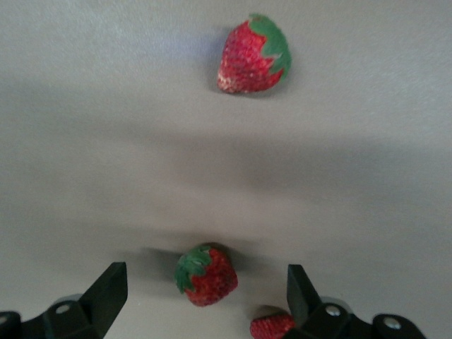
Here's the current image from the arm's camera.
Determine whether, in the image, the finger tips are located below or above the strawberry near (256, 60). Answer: The finger tips appear below the strawberry near (256, 60) in the image.
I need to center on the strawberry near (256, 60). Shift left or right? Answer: The strawberry near (256, 60)? right.
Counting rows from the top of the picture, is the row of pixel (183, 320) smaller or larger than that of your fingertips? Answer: The row number is larger for pixel (183, 320).
